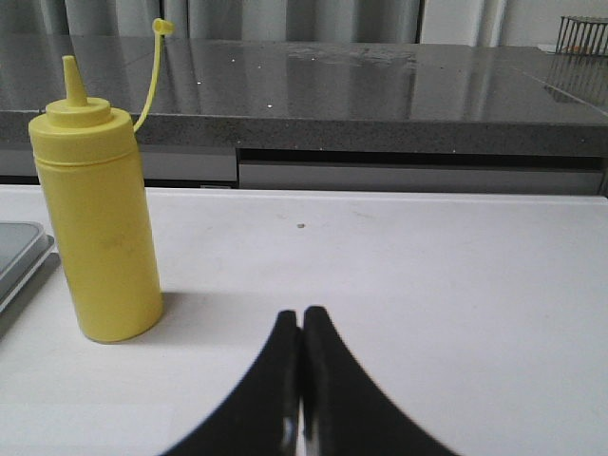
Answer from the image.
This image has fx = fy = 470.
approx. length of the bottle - 20.0 cm
